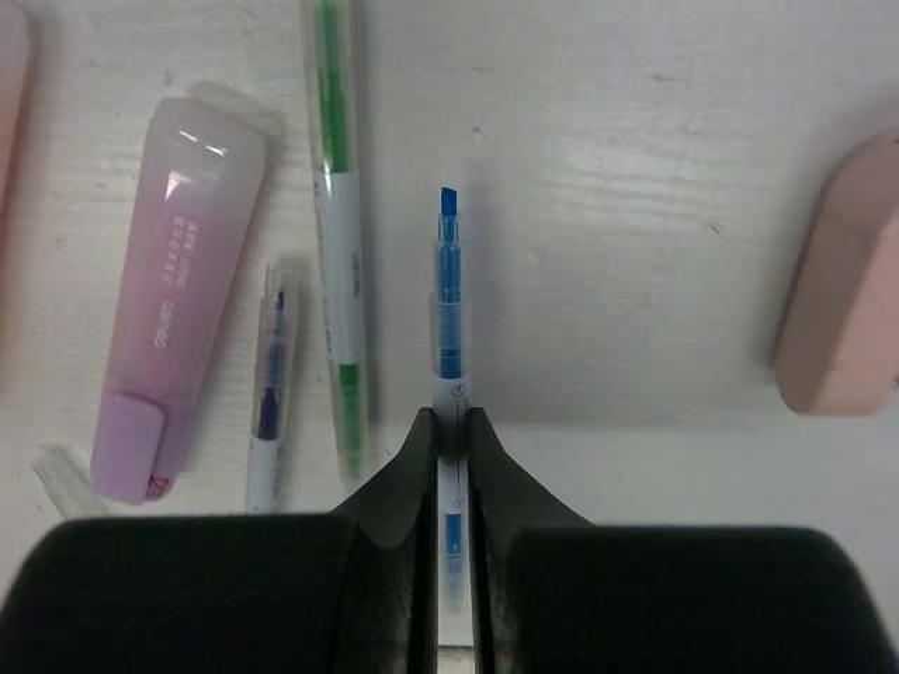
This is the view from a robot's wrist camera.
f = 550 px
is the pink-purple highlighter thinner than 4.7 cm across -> yes
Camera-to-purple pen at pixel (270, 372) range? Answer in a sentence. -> It's roughly 14.7 cm from the lens.
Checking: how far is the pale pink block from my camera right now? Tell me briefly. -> Roughly 11.5 cm.
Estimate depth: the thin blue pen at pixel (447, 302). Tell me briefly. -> 13.0 cm, roughly.
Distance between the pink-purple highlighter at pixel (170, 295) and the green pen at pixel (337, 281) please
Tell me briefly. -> Best guess: 3.8 cm.
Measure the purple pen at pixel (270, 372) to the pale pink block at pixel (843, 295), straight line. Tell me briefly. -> Around 13.7 cm.
